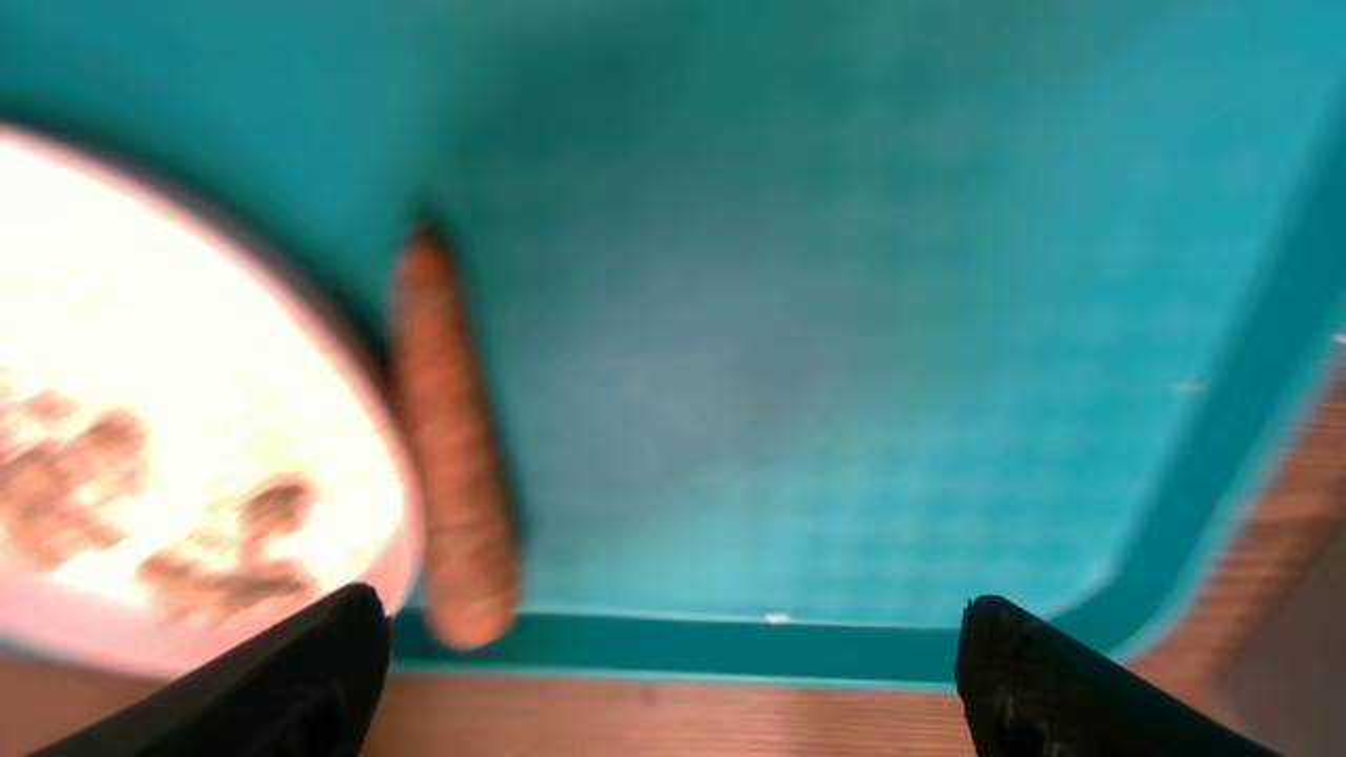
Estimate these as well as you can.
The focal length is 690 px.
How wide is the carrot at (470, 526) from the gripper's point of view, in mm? It measures about 20 mm.
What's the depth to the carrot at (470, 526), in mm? Around 185 mm.
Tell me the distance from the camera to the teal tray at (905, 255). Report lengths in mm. The depth is 157 mm.
